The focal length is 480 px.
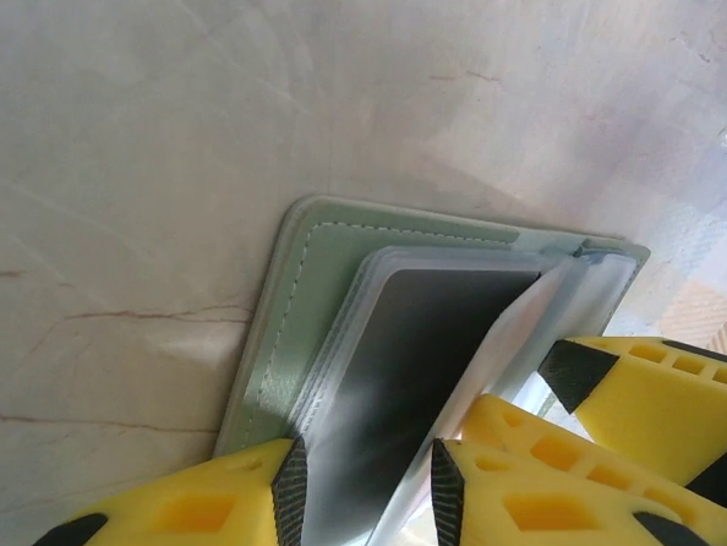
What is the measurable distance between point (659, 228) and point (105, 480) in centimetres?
20.0

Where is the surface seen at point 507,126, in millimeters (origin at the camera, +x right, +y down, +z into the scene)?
(27, -27, 89)

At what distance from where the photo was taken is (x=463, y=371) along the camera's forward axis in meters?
0.13

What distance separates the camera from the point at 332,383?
8.9 centimetres

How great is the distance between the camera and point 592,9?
0.09 metres

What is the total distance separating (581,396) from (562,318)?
0.03 meters

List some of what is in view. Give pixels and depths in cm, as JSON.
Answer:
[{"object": "smooth table", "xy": [127, 134], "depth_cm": 4.9}]

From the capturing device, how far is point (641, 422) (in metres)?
0.15

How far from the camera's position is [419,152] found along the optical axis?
78mm

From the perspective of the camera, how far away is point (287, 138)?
6.1 cm

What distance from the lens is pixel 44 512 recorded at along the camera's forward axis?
69 millimetres

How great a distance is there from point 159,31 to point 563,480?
0.08 metres

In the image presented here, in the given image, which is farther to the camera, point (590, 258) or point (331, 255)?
point (590, 258)

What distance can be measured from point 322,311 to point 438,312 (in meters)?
0.03

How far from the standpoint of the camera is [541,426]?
0.386 feet

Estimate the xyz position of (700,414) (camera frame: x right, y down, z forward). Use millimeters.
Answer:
(99, 41, 138)

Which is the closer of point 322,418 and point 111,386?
point 111,386

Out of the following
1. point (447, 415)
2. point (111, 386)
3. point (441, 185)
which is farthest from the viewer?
point (447, 415)
